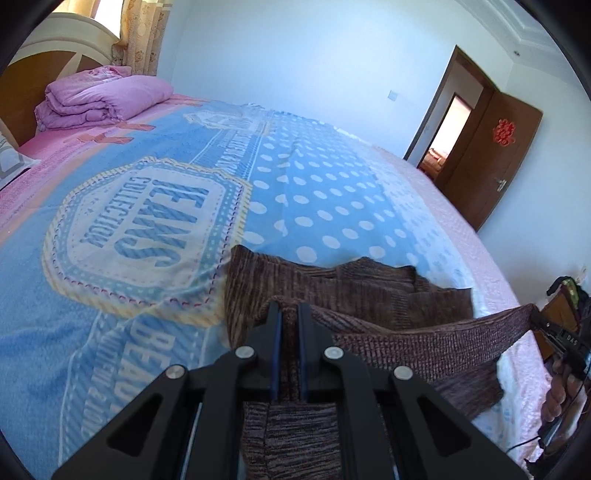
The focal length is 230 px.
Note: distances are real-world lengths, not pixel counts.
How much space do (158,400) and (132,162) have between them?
460 mm

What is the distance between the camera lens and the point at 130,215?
262mm

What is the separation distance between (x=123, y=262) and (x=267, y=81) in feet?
6.61

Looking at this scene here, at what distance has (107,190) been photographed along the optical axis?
0.28 metres

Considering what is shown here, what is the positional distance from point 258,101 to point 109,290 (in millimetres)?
2042

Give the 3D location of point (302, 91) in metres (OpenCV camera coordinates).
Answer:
(0.125, -1.423, 1.635)

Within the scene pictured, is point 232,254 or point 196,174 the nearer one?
point 232,254

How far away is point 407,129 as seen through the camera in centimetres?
184.2

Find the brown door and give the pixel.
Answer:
(480, 177)

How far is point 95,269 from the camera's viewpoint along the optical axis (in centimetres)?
18.9

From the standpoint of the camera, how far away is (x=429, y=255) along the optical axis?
0.42m

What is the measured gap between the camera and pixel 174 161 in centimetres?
38.3

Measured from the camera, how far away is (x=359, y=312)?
259 mm

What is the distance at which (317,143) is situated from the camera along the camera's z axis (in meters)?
0.76

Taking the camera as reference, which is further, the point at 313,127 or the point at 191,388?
the point at 313,127

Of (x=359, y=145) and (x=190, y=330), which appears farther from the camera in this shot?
(x=359, y=145)

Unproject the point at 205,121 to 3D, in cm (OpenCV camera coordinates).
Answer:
(-26.7, -41.8, 60.6)

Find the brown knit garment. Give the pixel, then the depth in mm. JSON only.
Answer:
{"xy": [369, 291], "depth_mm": 281}

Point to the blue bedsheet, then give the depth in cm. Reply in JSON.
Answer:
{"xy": [140, 218], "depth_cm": 26.5}

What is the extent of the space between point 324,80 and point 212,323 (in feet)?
6.99
